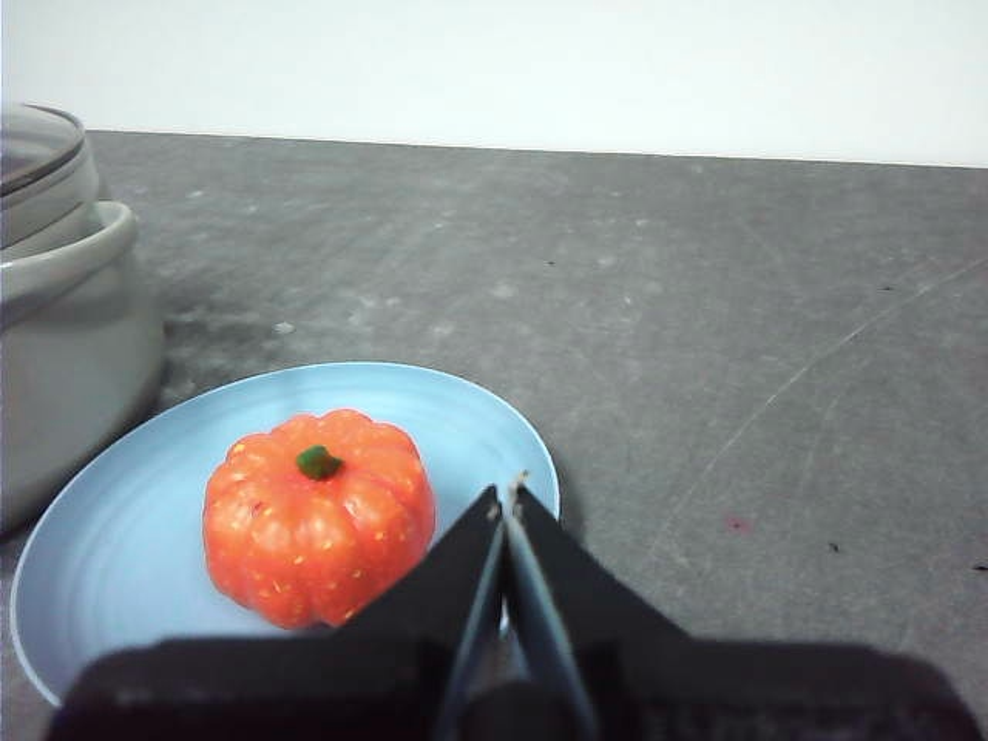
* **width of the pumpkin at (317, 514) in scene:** 7.7 centimetres
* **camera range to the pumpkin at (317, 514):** 22.4 centimetres
